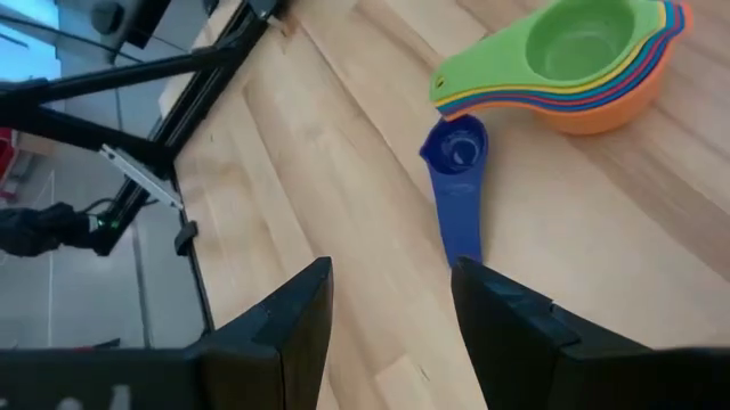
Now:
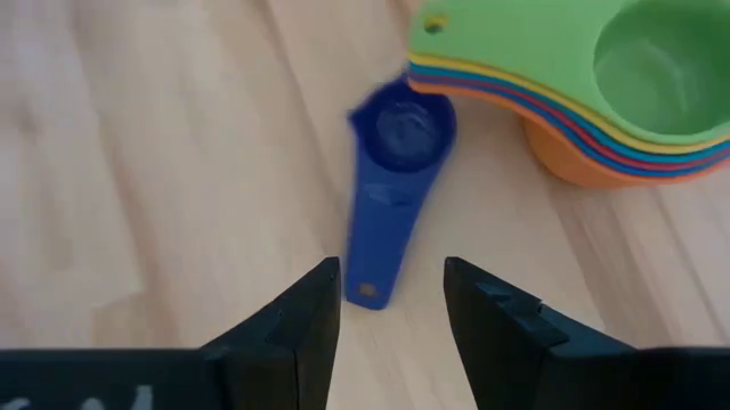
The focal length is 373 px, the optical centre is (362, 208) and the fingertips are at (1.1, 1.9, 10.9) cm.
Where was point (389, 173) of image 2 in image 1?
[450, 173]
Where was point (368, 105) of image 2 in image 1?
[428, 140]
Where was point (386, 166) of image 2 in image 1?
[449, 173]
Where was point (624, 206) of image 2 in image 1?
[643, 132]
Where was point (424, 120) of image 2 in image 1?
[468, 136]
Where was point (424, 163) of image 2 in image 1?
[474, 162]
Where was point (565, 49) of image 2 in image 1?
[509, 60]
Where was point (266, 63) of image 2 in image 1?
[369, 142]
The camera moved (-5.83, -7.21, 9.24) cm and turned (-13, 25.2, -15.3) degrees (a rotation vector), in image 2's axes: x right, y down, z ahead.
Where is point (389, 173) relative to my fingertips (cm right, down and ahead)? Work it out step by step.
Match in image 1: (450, 173)
Lens distortion: small
With the camera's turn undone = (450, 173) rotated by (13, -25.2, 15.3) degrees = (303, 88)
Parallax in x = 303 - 389 = -86 px
Pixels from centre = 303 - 362 = -59 px
Depth = (focal length * move right - pixels from centre * move ahead) / parallax = (373 * (-5.83) - (-59) * 9.24) / (-86) = (-2174.59 - (-545.16)) / (-86) = -1629.43 / (-86) = 18.9 cm
Right of the camera = (x - centre x) * depth / focal length = (389 - 362) * 18.9 / 373 = 1.4 cm
Down from the camera = (y - centre y) * depth / focal length = (173 - 208) * 18.9 / 373 = -1.8 cm
Offset = (right, down, depth) - fingertips = (1.4, -1.8, 18.9) - (1.1, 1.9, 10.9) = (0.3, -3.7, 8.0) cm
Would the fingertips close on that exact spot? no
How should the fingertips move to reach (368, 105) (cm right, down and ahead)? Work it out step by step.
Match in image 1: (428, 140)
Lens distortion: small
With the camera's turn undone = (428, 140) rotated by (13, -25.2, 15.3) degrees = (291, 45)
Parallax in x = 291 - 368 = -77 px
Pixels from centre = 291 - 362 = -71 px
Depth = (focal length * move right - pixels from centre * move ahead) / parallax = (373 * (-5.83) - (-71) * 9.24) / (-77) = (-2174.59 - (-656.04)) / (-77) = -1518.55 / (-77) = 19.7 cm
Right of the camera = (x - centre x) * depth / focal length = (368 - 362) * 19.7 / 373 = 0.3 cm
Down from the camera = (y - centre y) * depth / focal length = (105 - 208) * 19.7 / 373 = -5.4 cm
Offset = (right, down, depth) - fingertips = (0.3, -5.4, 19.7) - (1.1, 1.9, 10.9) = (-0.8, -7.3, 8.8) cm
Would the fingertips close on that exact spot? no
